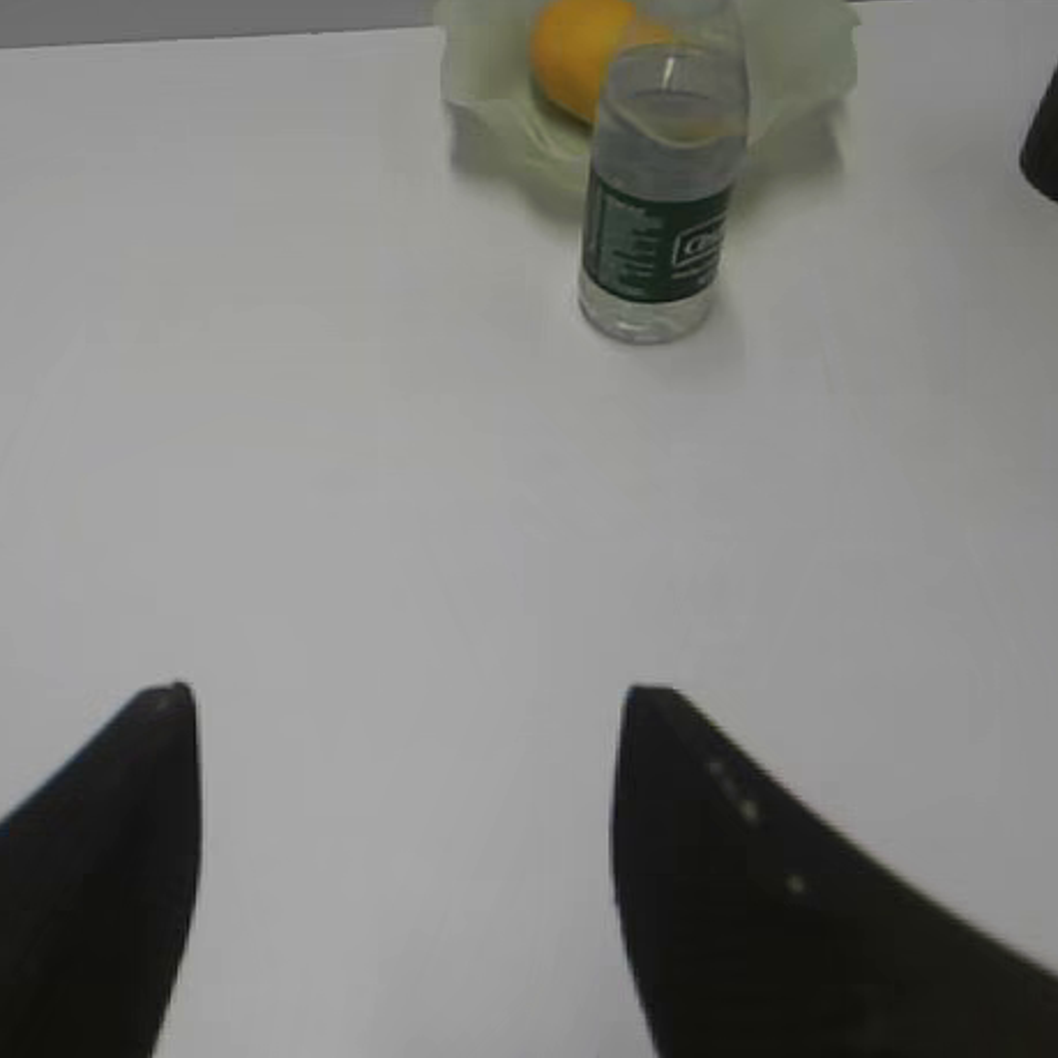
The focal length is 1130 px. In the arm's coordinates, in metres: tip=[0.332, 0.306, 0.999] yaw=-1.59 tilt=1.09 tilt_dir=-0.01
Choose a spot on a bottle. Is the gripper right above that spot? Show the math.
Bottle: at (671, 107)
Going straight down, the gripper lands: below the picture
Gap right in the picture ≈ 0.104 m
Gap up in the picture ≈ 0.324 m
Picture right, in the arm's axes = (cos(yaw), sin(yaw)) = (cos(-1.59), sin(-1.59)) = (-0.019, -1.000)
Picture up, in the arm's axes = (-sin(yaw), cos(yaw)) = (1.000, -0.019)
Move = gap right * picture right + gap up * picture up = 0.104 * (-0.019, -1.000) + 0.324 * (1.000, -0.019) = (0.322, -0.110) m
New position = tip + move = (0.332, 0.306) + (0.322, -0.110) = (0.654, 0.196) m
Distance to move = sqrt(0.322^2 + (-0.110)^2) = 0.340 m
Lined up (within 0.02 m)? 0.340 >= 0.02, so no
